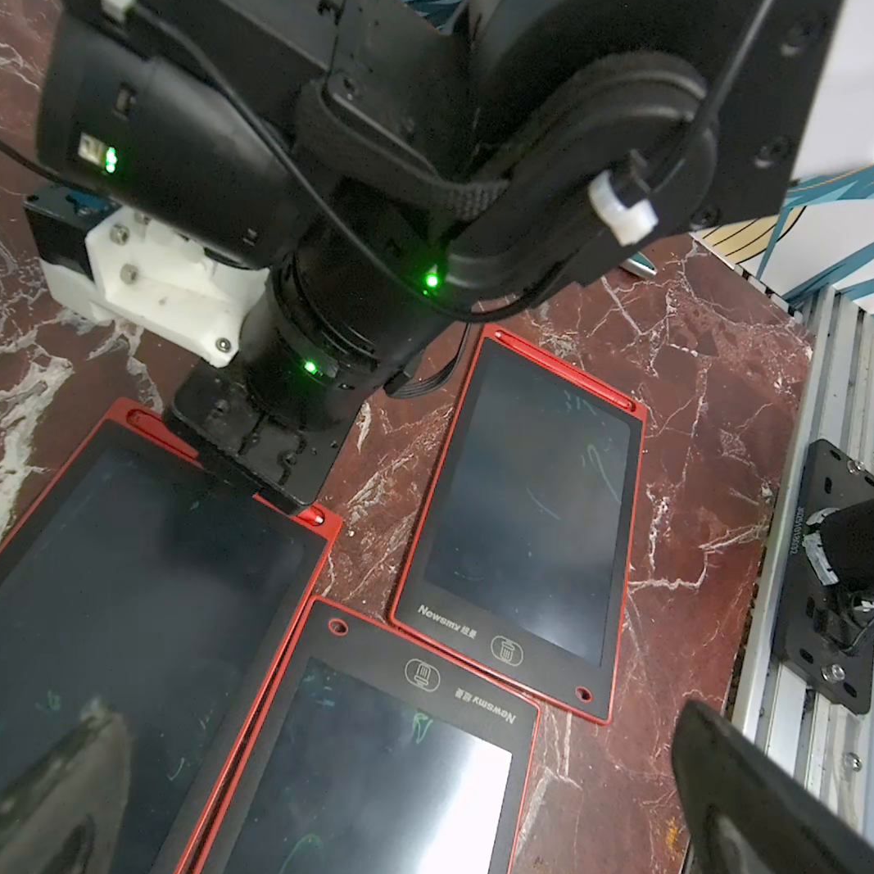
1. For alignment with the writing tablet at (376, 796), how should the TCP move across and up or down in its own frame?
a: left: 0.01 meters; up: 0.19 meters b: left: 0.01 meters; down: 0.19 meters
b
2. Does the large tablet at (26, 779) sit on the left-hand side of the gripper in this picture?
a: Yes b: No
a
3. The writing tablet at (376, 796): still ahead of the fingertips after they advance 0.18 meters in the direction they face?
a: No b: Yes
a
